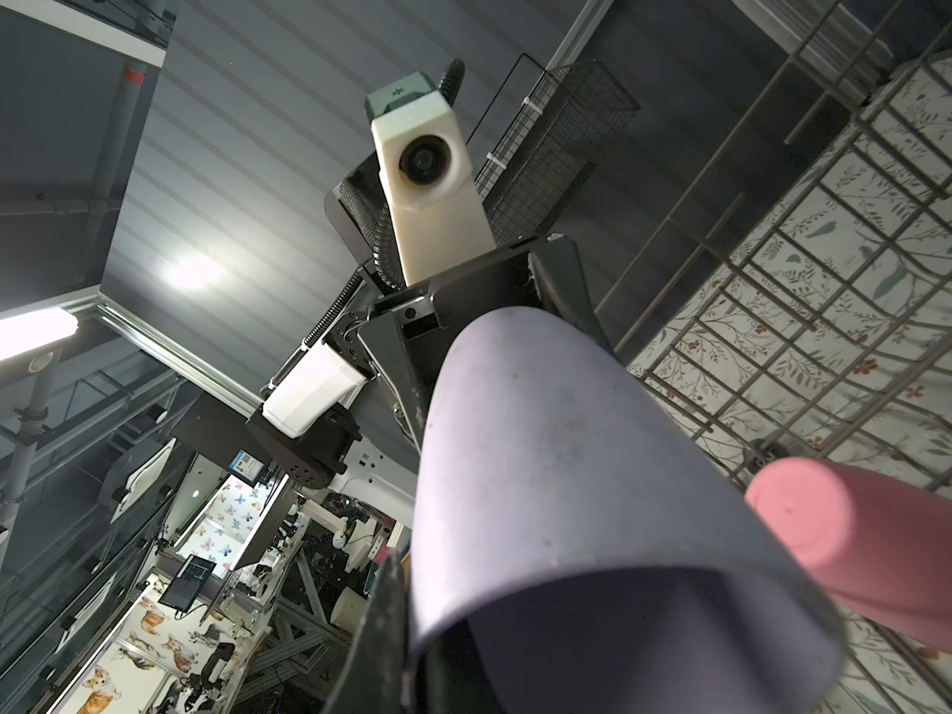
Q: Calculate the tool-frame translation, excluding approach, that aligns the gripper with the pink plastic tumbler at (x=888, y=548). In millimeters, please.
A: 230 millimeters right, 82 millimeters down
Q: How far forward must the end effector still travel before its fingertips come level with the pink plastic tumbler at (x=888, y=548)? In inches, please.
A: about 3.0 inches
